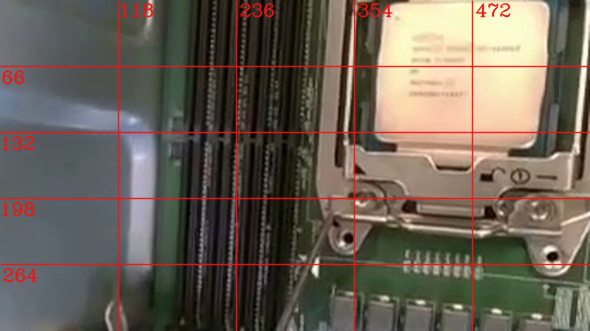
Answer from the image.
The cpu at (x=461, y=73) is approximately 1.7 inches in width.
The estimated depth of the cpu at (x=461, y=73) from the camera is 7.0 inches.
